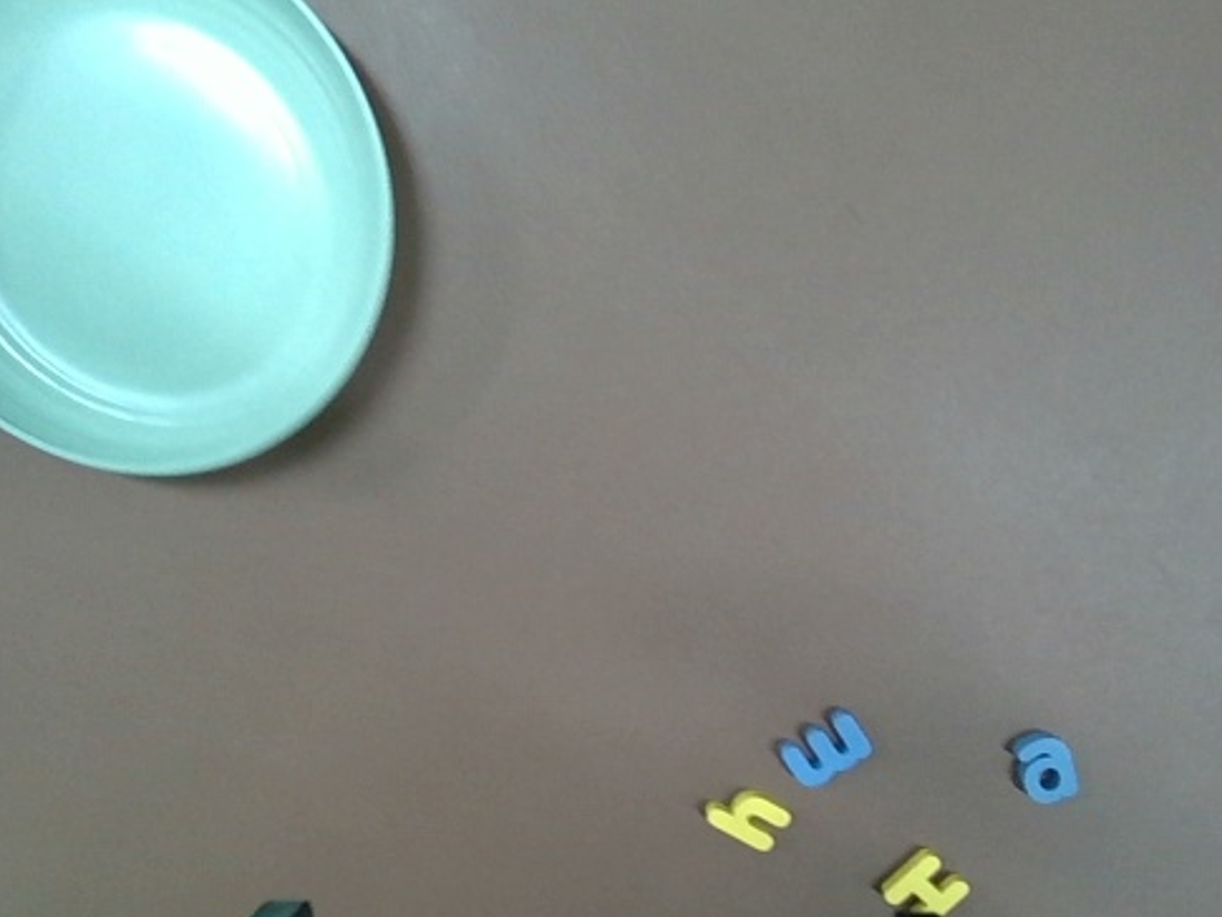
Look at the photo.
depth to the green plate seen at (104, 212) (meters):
0.377
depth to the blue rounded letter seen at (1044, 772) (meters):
0.455
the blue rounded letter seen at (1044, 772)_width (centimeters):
2.9
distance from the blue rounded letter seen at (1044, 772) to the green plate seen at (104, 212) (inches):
18.3
